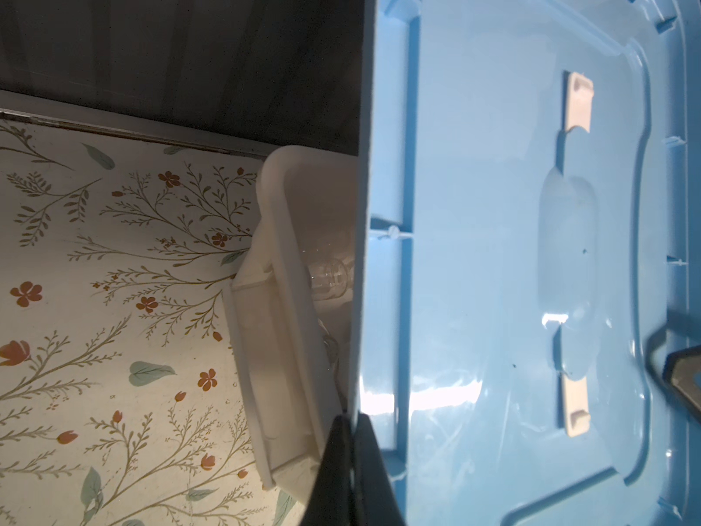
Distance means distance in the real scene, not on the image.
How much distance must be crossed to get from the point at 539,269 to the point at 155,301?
29.1 centimetres

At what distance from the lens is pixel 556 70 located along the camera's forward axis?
0.144 m

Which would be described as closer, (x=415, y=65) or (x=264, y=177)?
(x=415, y=65)

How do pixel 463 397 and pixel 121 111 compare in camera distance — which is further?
pixel 121 111

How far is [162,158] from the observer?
1.019 ft

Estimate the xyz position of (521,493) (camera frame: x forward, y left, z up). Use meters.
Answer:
(0.129, -0.075, -0.094)

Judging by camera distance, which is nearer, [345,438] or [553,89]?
[345,438]

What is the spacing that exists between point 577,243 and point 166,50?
366 millimetres

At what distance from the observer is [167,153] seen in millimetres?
316

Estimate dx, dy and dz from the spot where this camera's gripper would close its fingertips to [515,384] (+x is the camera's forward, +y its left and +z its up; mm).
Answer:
(34, -73, 2)

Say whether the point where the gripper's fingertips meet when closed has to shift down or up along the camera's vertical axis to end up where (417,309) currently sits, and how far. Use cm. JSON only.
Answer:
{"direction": "up", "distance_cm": 3.5}

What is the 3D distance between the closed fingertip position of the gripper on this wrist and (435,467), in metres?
0.043

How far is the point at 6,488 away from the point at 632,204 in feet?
1.340

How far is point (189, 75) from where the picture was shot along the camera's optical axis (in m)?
0.309

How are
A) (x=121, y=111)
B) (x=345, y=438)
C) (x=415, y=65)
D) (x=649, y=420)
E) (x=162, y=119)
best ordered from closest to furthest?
(x=345, y=438) → (x=415, y=65) → (x=649, y=420) → (x=121, y=111) → (x=162, y=119)

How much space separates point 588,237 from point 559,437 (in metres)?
0.094

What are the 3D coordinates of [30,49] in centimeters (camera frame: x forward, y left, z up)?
(24.8, 27.0, 16.8)

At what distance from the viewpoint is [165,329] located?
25.9cm

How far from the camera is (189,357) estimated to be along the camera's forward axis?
0.862 ft

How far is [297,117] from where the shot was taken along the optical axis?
407mm

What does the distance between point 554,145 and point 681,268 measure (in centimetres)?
12.5

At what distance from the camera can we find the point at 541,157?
5.43 inches

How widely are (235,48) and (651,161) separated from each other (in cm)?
35.3

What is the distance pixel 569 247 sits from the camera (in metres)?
0.147

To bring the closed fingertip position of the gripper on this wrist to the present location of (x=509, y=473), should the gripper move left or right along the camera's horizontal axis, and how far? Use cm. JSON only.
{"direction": "right", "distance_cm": 6.9}

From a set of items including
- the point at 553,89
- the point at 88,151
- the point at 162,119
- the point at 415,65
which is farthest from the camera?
the point at 162,119

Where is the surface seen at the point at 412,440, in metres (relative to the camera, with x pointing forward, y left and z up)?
(0.108, -0.023, -0.061)
